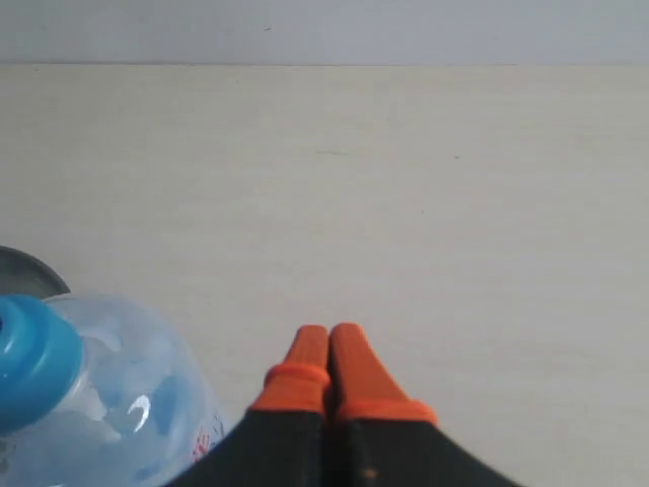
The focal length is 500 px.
The z-distance from the camera to the point at x=97, y=389 is 15 cm.
The point at x=451, y=199 is at a depth of 44 cm.
The blue bottle seen at x=92, y=396 lies at roughly 15 cm from the camera.
Between the point at x=38, y=239 and the point at x=145, y=403, the one that lies farther from the camera is the point at x=38, y=239.
